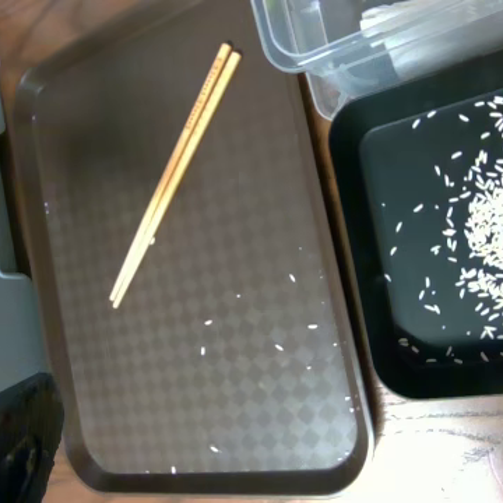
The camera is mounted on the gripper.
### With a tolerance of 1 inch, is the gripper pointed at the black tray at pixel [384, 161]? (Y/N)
N

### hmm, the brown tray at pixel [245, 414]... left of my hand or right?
Left

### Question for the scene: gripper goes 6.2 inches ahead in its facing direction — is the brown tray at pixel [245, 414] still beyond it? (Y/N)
Y

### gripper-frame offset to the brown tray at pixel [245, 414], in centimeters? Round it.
Left by 3 centimeters, then down by 20 centimeters, then forward by 20 centimeters

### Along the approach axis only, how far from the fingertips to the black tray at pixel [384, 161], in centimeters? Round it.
24 centimeters

